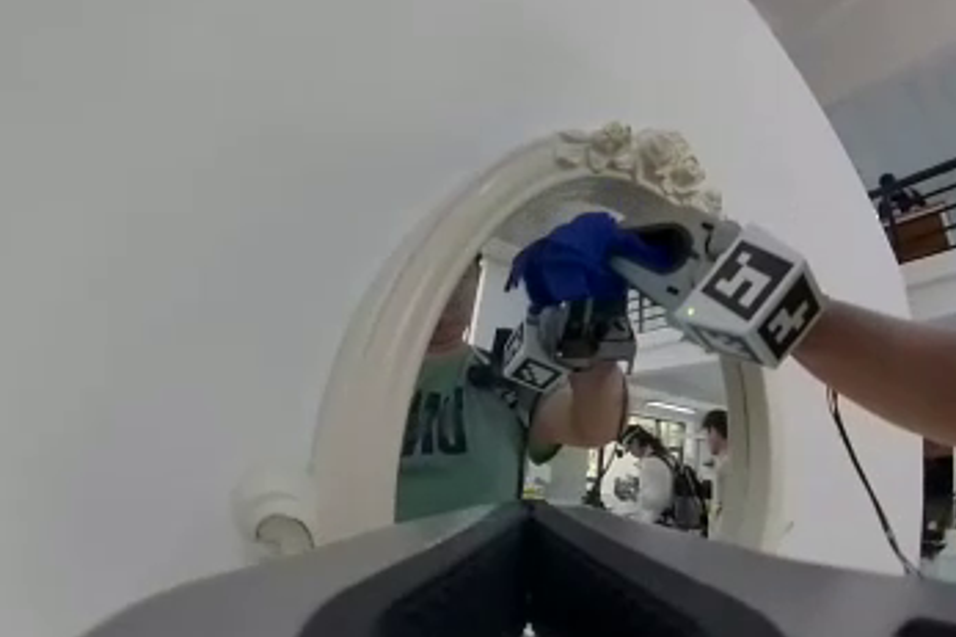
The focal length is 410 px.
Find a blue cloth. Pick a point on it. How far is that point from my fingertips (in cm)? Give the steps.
Where the fingertips would meet: pixel (554, 491), depth: about 11.0 cm
Blue cloth: pixel (563, 263), depth: about 38.8 cm
Forward = object depth - fingertip depth = 38.8 - 11.0 = 27.8 cm
Right of the fingertips: about 2.7 cm
Down from the fingertips: about -8.8 cm
Distance = sqrt(forward^2 + right^2 + down^2) = sqrt(27.8^2 + 2.7^2 + (-8.8)^2) = 29.3 cm
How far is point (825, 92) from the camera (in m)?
4.026
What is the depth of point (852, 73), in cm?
375.6
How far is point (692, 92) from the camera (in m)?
0.648
